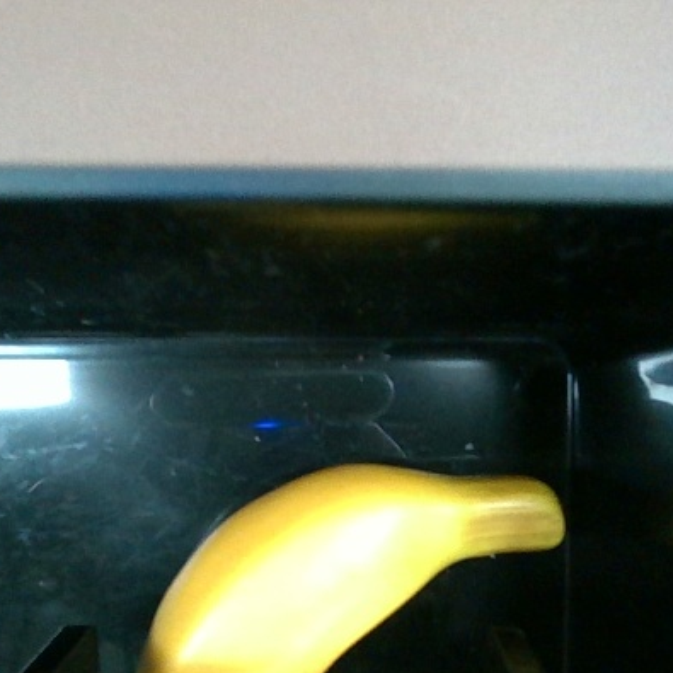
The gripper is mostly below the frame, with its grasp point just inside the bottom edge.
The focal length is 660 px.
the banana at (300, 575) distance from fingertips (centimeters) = 4.3
